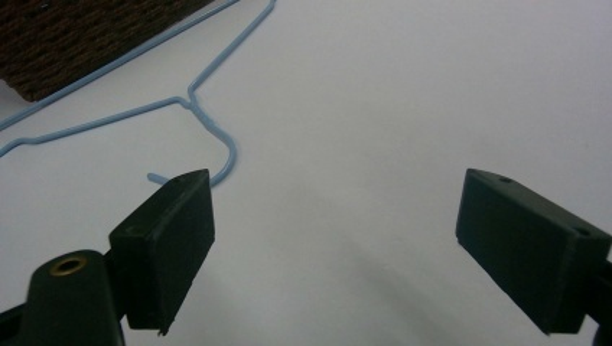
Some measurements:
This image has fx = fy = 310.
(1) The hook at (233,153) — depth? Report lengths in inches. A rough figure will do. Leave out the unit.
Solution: 8
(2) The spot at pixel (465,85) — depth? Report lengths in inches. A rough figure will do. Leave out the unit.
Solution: 8
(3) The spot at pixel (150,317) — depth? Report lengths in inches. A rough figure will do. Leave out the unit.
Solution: 3
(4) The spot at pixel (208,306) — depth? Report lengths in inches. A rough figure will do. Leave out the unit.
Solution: 6
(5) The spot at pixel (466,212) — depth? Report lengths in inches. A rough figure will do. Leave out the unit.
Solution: 4
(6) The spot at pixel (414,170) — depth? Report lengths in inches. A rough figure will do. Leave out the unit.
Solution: 7
